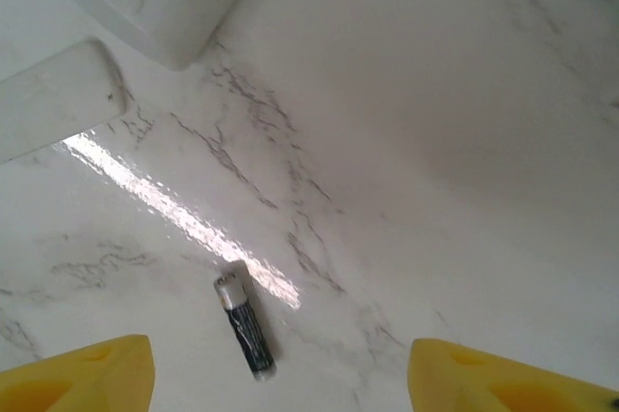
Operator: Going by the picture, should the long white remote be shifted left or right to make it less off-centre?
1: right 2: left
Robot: 1
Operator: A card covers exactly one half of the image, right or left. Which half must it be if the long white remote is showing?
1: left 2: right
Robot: 2
